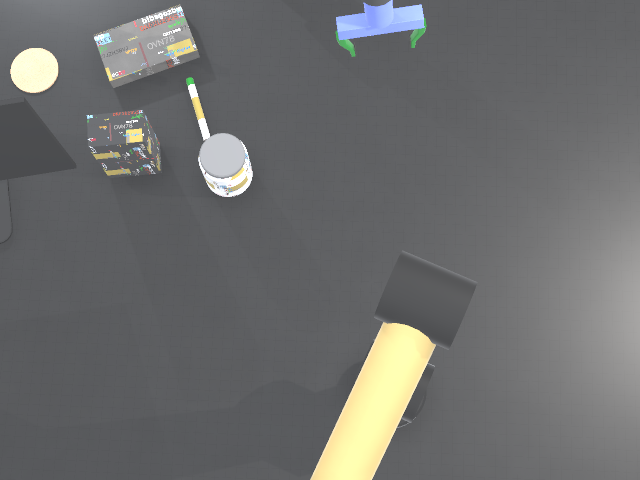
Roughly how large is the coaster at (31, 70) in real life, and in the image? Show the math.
True size ≈ 8.9 cm
Edges: (11, 70), (58, 70)
Size in pixels = 58 − 11 = 47 px
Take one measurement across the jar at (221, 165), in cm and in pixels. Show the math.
True size ≈ 8.5 cm
Edges: (202, 172), (248, 157)
Size in pixels = √((248 − 202)² + (172 − 157)²) = 48 px
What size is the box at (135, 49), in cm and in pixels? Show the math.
True size ≈ 16.9 cm
Edges: (103, 61), (189, 31)
Size in pixels = √((189 − 103)² + (61 − 31)²) = 91 px
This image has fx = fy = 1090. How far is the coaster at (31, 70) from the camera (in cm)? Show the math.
Distance from the camera = focal length × true size ÷ size in pixels = 1090 × 8.9 ÷ 47 = 206.4 cm
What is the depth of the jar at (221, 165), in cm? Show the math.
Distance from the camera = focal length × true size ÷ size in pixels = 1090 × 8.5 ÷ 48 = 193.0 cm
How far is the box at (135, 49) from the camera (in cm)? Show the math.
Distance from the camera = focal length × true size ÷ size in pixels = 1090 × 16.9 ÷ 91 = 202.4 cm
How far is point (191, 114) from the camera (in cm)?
204.2
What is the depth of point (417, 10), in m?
1.667
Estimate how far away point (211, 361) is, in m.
1.930
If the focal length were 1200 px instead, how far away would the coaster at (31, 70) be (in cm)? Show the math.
Distance from the camera = focal length × true size ÷ size in pixels = 1200 × 8.9 ÷ 47 = 227.2 cm
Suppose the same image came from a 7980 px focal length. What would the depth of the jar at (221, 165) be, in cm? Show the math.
Distance from the camera = focal length × true size ÷ size in pixels = 7980 × 8.5 ÷ 48 = 1413.1 cm
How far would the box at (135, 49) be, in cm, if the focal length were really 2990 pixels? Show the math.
Distance from the camera = focal length × true size ÷ size in pixels = 2990 × 16.9 ÷ 91 = 555.3 cm
